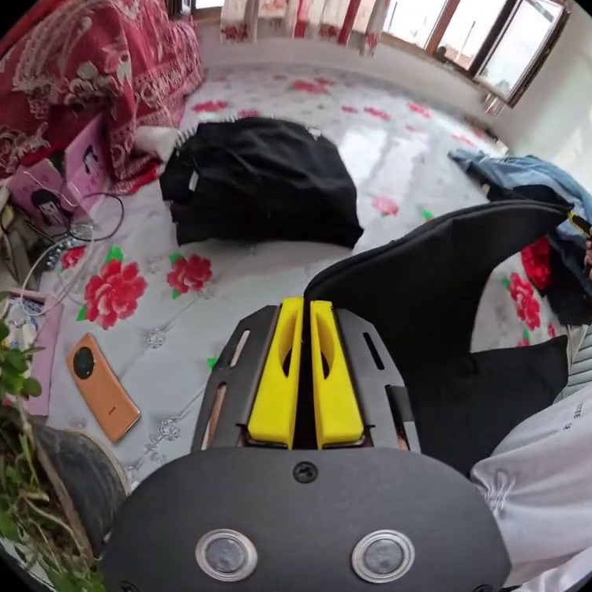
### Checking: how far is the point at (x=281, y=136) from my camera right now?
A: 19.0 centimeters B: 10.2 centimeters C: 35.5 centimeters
C

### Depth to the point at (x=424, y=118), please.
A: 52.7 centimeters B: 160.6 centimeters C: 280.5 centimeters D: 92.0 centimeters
D

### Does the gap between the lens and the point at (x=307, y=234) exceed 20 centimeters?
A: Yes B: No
A

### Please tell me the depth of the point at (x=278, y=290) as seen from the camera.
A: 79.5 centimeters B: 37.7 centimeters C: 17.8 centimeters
B

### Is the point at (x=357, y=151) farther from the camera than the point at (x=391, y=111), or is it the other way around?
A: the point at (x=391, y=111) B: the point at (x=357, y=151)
A

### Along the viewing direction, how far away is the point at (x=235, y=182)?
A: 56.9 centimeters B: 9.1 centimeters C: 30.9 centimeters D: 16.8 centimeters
C

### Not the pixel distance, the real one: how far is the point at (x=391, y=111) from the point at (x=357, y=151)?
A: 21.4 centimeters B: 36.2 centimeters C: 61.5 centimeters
C

